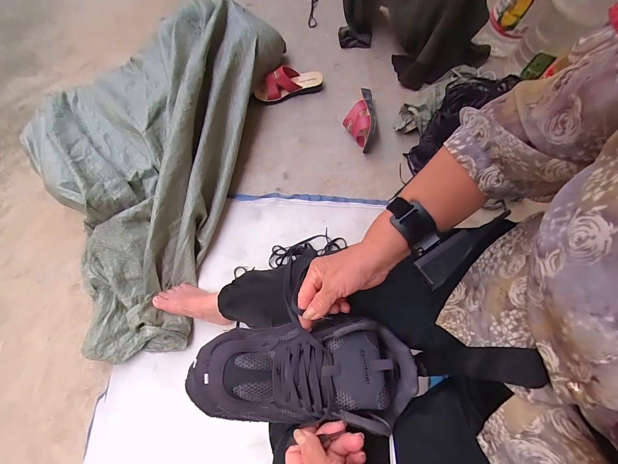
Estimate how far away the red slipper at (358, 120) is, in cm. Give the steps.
Opposite edges: (369, 89), (358, 145)
Actual size parallel to the image plane ≈ 17.8 cm
Size in the image = √((369 − 358)² + (145 − 89)²) = 57 px
Focal length ≈ 290 px
Depth = focal length × actual size / size in the image = 290 × 17.8 / 57 = 90.6 cm
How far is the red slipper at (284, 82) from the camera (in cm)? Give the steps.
Opposite edges: (253, 93), (322, 75)
Actual size parallel to the image plane ≈ 23.8 cm
Size in the image = √((322 − 253)² + (93 − 75)²) = 71 px
Depth = focal length × actual size / size in the image = 290 × 23.8 / 71 = 97.2 cm
